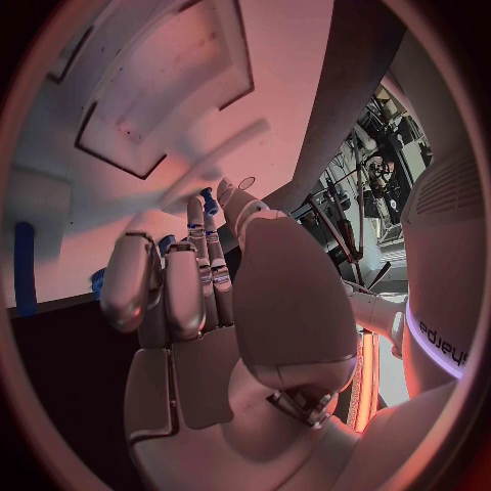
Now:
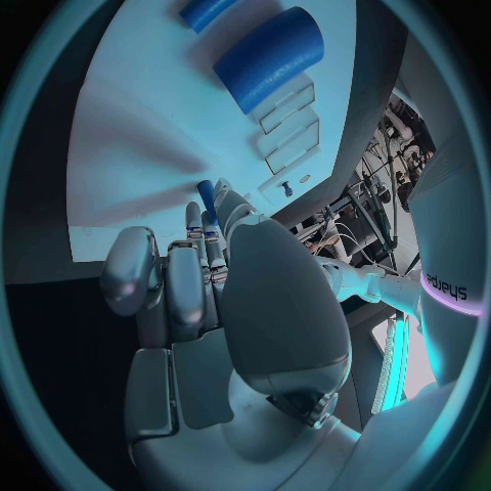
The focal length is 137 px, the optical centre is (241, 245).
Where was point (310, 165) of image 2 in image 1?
[253, 158]
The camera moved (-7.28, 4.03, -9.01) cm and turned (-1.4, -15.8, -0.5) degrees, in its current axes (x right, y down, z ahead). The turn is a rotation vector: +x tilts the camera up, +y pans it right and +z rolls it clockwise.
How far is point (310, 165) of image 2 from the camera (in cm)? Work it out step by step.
In image 1: (253, 158)
Lens distortion: too large to triangulate
Estimated depth ~ 20.3 cm
